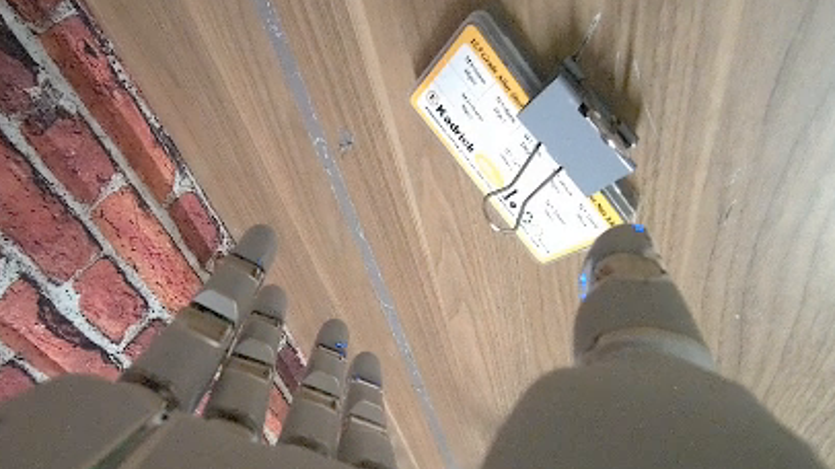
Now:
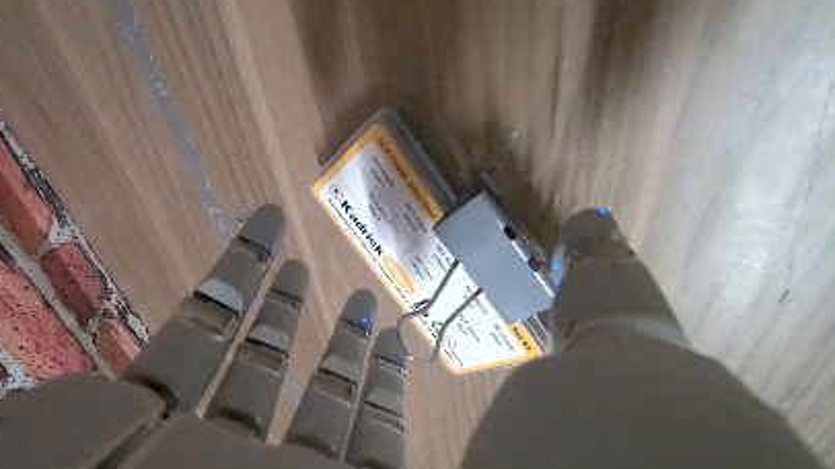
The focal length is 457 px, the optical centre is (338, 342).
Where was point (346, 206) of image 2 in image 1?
[441, 110]
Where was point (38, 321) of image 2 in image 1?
[169, 261]
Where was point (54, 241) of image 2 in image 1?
[177, 192]
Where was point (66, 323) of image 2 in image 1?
[191, 263]
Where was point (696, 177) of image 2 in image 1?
[771, 26]
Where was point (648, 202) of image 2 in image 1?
[727, 61]
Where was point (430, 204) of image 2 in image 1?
[518, 94]
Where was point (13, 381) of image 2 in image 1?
[153, 312]
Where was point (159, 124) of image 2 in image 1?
[272, 65]
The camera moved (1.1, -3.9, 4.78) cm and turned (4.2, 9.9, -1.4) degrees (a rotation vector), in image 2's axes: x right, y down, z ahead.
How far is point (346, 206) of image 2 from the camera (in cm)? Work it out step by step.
Same point in image 1: (441, 110)
Lens distortion: small, but non-square pixels can throw off triangulation
Depth ~ 22.6 cm
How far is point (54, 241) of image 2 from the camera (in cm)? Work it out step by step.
Same point in image 1: (177, 192)
Lens distortion: small, but non-square pixels can throw off triangulation
Depth ~ 48.5 cm
